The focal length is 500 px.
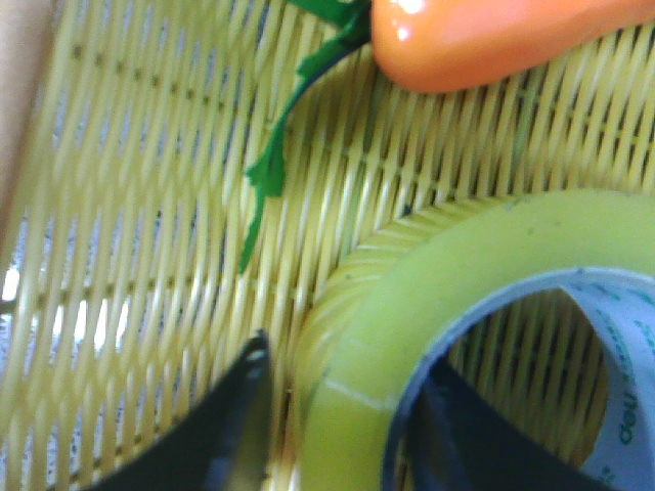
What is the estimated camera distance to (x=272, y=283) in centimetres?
14.2

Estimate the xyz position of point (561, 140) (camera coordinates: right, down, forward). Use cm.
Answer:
(6.9, -2.8, 15.2)

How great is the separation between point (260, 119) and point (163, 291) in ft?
0.175

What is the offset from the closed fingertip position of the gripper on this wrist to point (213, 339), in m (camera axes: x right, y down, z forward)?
(-0.033, -0.003, 0.021)

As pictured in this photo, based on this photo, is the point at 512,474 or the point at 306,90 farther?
the point at 306,90

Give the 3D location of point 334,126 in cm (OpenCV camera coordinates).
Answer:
(0.1, -3.1, 14.4)

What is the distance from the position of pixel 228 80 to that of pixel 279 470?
11.0 cm

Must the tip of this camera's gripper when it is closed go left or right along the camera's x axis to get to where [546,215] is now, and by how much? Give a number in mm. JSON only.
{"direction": "right", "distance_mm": 41}

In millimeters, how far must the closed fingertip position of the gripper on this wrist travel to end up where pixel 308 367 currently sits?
16

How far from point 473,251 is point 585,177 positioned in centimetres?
7.9

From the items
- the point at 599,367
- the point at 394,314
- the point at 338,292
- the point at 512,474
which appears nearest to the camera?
the point at 512,474

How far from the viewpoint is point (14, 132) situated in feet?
0.420

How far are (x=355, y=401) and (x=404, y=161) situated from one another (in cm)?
8.0

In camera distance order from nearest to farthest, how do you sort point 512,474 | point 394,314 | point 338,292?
point 512,474
point 394,314
point 338,292

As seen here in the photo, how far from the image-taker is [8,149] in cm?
12.8

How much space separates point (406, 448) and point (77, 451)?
90mm

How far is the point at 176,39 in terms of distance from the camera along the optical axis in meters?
0.131

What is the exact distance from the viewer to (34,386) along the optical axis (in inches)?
5.22

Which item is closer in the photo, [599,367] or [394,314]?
[394,314]

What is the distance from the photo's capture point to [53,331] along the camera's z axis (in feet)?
0.435

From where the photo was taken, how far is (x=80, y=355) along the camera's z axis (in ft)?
0.438

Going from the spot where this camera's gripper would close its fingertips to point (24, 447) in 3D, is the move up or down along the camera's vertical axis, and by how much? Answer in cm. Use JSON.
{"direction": "down", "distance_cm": 2.4}

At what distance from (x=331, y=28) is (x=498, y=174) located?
0.211 feet

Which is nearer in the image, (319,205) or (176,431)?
(176,431)

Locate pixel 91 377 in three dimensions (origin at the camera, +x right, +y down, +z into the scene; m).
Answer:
(-0.064, 0.038, 0.134)

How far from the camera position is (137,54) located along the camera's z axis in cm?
13.0

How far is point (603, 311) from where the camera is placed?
141 millimetres
